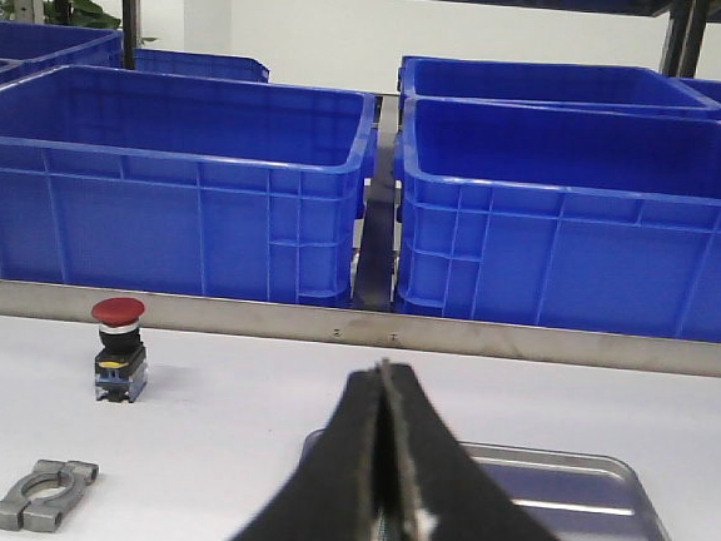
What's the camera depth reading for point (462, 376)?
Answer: 569 millimeters.
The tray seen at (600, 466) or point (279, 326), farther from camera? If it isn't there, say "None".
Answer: Point (279, 326).
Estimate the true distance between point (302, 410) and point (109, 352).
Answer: 156 millimeters.
